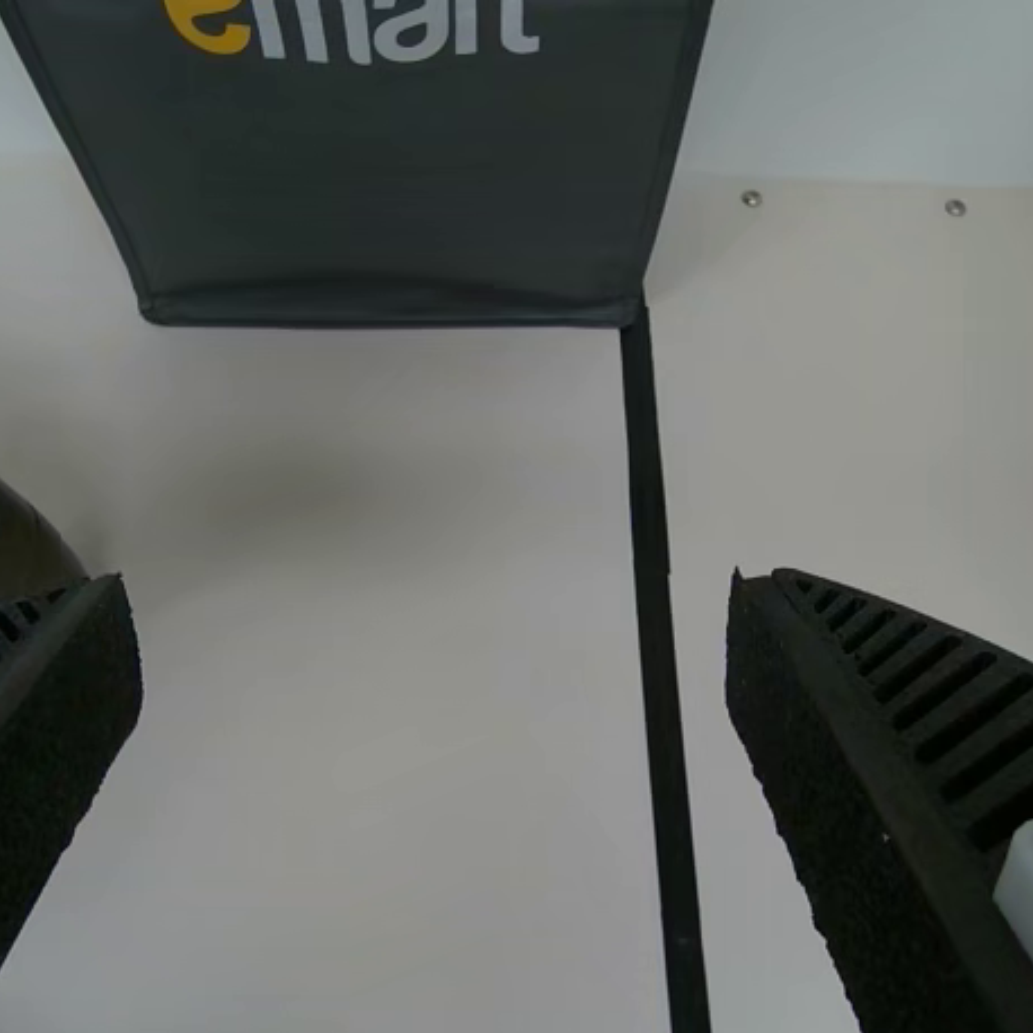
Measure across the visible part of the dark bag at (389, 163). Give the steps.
Real span ≈ 28.9 cm
Endpoints: (77, 163), (673, 163)
Apparent span = 673 - 77 = 596 px
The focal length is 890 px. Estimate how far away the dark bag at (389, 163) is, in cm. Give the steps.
Distance = focal length × real span / apparent span = 890 × 28.9 / 596 = 43.2 cm
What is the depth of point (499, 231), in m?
0.46
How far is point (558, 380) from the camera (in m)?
0.52
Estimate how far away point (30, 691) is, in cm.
8.8
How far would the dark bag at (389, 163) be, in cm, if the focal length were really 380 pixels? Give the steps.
Distance = focal length × real span / apparent span = 380 × 28.9 / 596 = 18.4 cm
